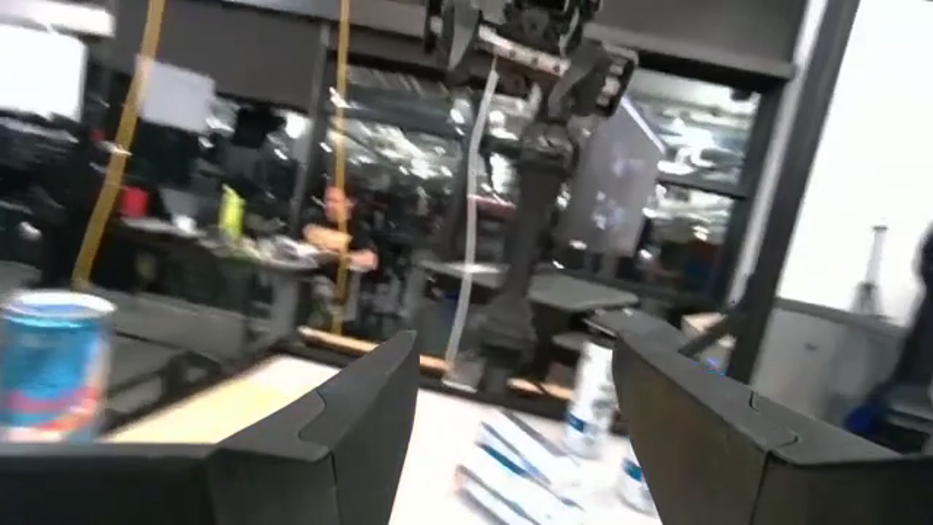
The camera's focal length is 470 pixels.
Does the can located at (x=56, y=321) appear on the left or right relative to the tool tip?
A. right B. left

B

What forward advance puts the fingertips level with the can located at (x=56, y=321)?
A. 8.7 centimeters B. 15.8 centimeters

B

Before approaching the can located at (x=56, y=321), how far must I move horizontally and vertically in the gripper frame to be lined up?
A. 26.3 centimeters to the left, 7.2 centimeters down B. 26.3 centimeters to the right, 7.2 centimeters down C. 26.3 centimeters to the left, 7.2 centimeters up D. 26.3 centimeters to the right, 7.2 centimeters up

A

